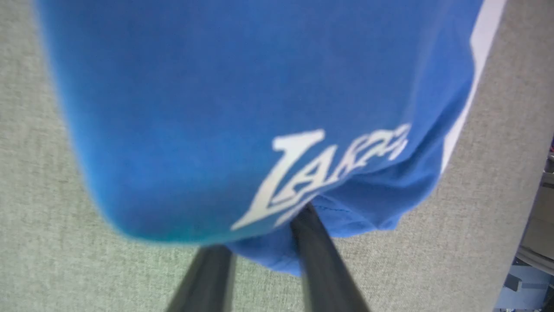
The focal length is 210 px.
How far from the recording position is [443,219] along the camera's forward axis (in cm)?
10.9

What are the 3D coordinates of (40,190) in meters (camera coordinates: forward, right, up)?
(0.102, -0.121, -0.021)

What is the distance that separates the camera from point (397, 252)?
109mm

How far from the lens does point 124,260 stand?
104mm

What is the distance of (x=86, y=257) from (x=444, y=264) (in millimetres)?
194

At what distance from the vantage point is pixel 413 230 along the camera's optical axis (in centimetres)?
10.8

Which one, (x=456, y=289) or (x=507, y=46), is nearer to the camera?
(x=507, y=46)

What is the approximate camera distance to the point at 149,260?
0.337 feet

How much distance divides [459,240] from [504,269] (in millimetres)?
71

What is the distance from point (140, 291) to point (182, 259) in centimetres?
3.1

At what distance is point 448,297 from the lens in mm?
122

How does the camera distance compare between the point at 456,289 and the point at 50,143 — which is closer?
the point at 50,143

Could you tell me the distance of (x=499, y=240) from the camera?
124 millimetres

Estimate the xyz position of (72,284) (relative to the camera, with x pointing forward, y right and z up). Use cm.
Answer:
(10.9, -11.1, -7.3)

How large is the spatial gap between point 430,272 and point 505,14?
0.468 feet

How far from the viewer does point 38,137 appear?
0.099 metres

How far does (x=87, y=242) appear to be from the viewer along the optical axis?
0.104 m

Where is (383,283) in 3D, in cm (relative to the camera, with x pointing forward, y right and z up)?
(11.1, 5.7, -7.1)

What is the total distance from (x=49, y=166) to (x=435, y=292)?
22.0 centimetres

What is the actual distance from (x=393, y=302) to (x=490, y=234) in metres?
0.071
